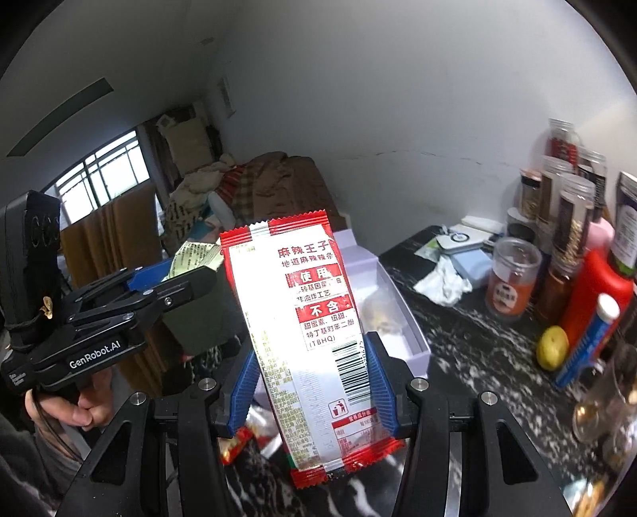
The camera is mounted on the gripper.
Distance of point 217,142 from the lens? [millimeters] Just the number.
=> 2525
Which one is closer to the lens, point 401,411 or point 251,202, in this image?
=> point 401,411
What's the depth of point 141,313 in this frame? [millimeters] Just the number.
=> 104
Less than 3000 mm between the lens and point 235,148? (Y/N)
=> Y
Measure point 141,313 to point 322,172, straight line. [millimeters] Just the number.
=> 1052
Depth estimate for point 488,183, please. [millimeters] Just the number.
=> 431
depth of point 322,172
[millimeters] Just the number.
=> 1038
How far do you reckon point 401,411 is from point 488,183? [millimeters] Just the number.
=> 575
